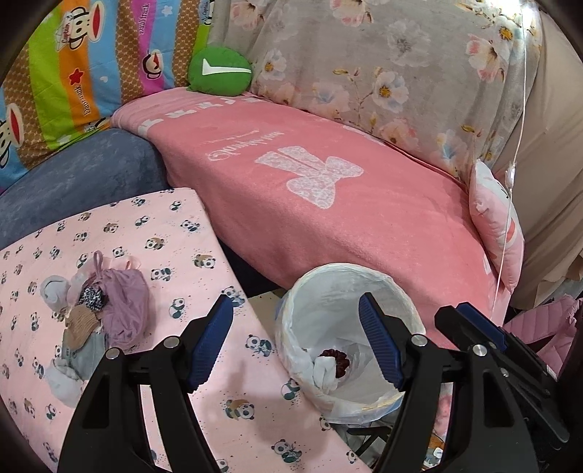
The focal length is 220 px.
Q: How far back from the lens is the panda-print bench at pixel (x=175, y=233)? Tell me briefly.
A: The panda-print bench at pixel (x=175, y=233) sits about 35.9cm away.
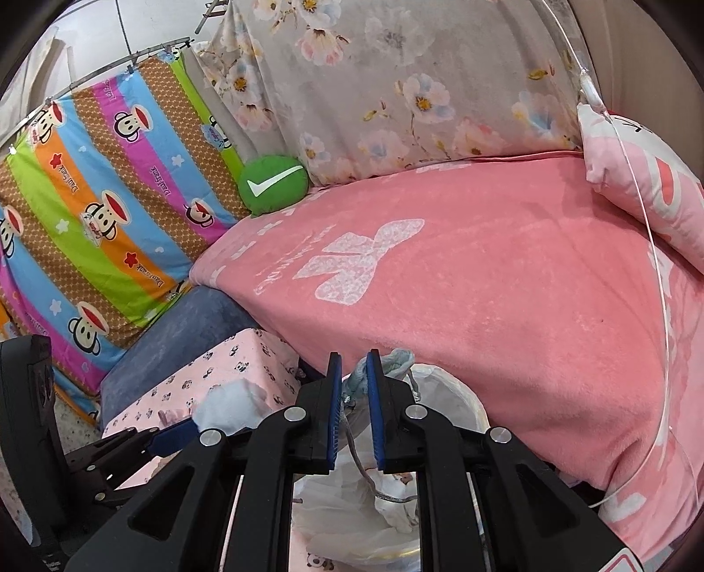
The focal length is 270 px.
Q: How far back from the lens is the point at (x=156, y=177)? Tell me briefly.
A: The point at (x=156, y=177) sits about 85.6cm away.
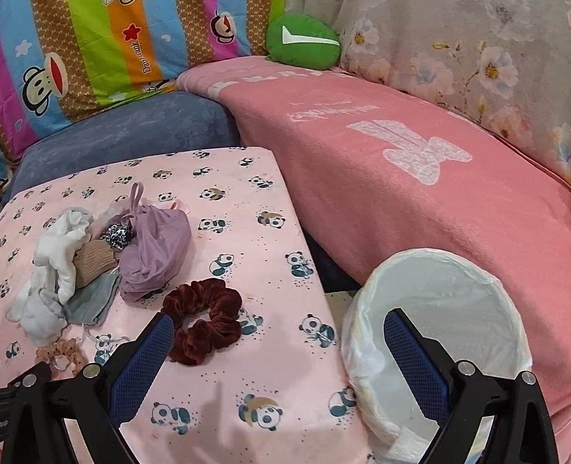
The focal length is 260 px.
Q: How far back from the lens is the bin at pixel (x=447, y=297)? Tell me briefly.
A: The bin at pixel (x=447, y=297) sits about 31.5cm away.
